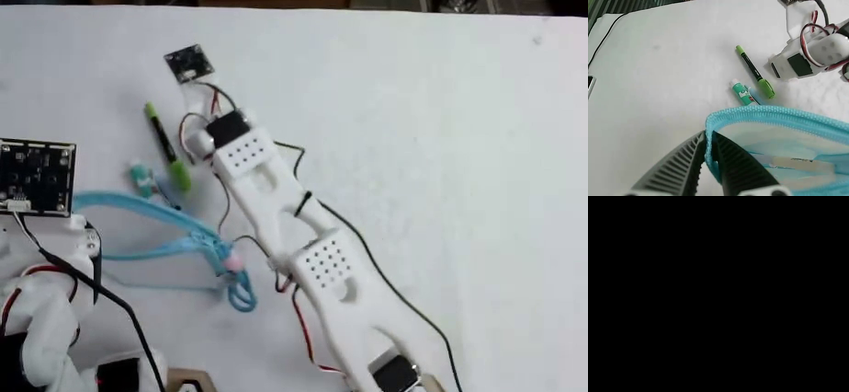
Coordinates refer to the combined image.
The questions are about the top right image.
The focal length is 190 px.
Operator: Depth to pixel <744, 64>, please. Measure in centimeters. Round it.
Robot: approx. 31 cm
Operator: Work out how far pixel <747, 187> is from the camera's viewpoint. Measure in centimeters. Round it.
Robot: approx. 9 cm
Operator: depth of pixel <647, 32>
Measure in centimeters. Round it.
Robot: approx. 35 cm
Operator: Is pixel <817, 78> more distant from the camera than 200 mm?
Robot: yes
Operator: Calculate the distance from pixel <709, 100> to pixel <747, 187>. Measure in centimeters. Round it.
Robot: approx. 24 cm
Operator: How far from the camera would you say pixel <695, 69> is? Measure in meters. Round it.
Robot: approx. 0.33 m
